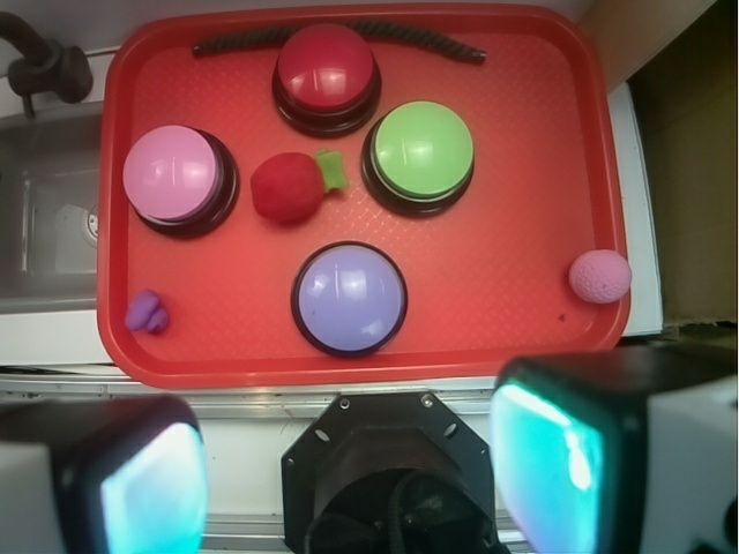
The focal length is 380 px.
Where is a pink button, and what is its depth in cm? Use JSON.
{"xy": [170, 170], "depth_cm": 26.8}
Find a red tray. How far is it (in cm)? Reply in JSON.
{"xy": [483, 264], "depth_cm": 29.5}
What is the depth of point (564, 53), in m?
0.310
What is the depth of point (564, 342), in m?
0.291
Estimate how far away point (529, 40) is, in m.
0.312
